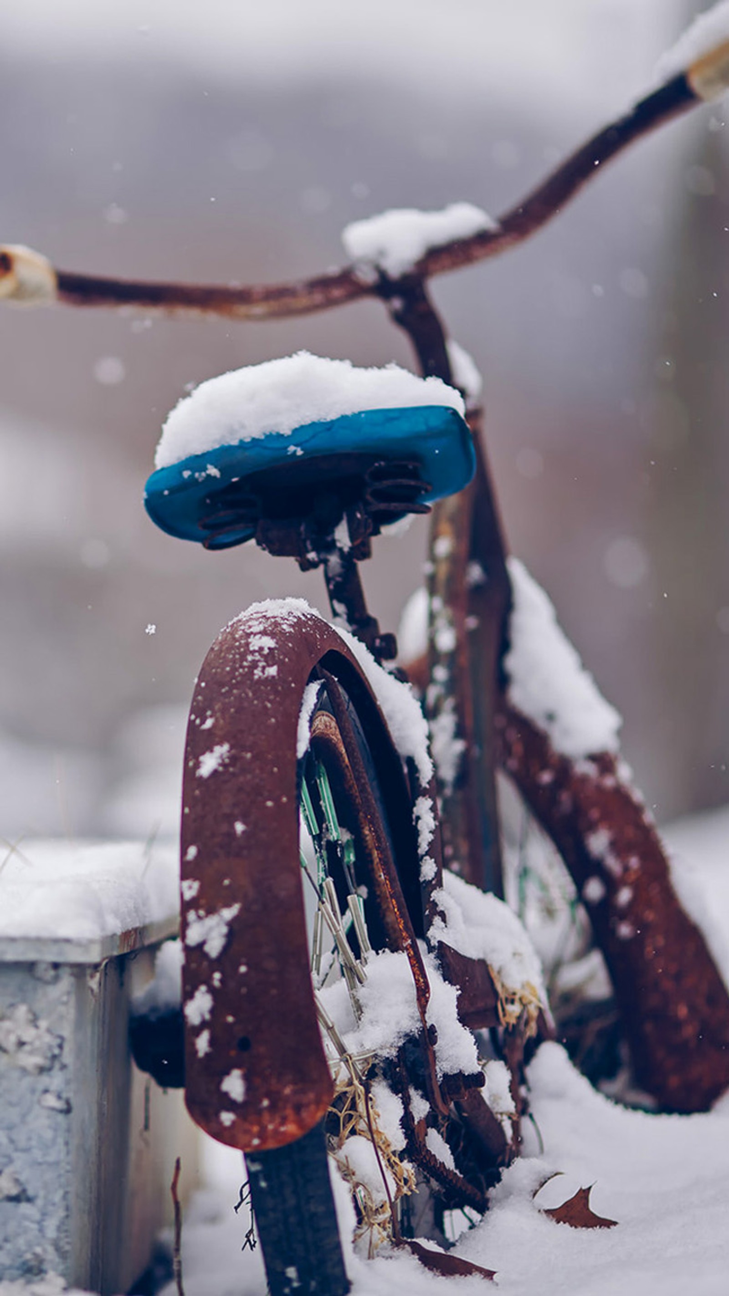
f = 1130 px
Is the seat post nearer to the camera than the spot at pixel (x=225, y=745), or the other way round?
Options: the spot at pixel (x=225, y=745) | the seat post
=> the spot at pixel (x=225, y=745)
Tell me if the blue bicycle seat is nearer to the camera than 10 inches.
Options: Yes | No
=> No
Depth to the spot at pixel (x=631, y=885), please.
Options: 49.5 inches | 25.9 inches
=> 49.5 inches
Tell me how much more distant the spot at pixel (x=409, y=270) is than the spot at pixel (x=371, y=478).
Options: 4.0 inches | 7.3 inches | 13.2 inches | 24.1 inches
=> 13.2 inches
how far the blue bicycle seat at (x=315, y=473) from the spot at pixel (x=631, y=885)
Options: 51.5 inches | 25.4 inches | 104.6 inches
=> 25.4 inches
